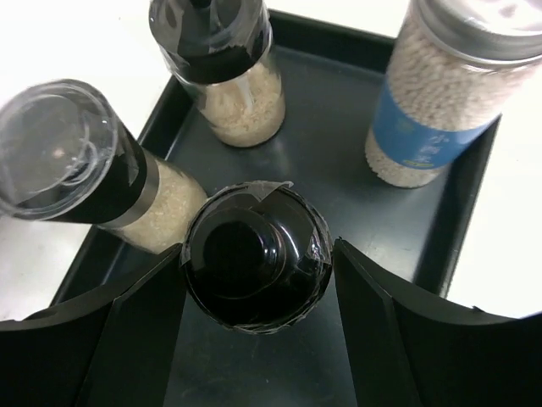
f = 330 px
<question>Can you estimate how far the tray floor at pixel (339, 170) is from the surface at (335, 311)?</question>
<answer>About 10.2 centimetres, straight-line.</answer>
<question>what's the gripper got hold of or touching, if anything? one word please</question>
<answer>bottle</answer>
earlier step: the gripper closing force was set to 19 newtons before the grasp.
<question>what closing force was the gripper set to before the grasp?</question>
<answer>it was set to 19 newtons.</answer>
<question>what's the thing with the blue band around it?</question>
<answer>it's a clear jar or bottle filled with small, pale round beads or grains.</answer>
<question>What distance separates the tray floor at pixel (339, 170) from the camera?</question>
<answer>I'd say 25.2 centimetres.</answer>
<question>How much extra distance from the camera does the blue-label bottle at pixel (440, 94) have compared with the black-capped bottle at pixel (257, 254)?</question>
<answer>Estimated 2.8 centimetres.</answer>
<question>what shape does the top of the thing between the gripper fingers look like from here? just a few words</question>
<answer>round, like a circle</answer>
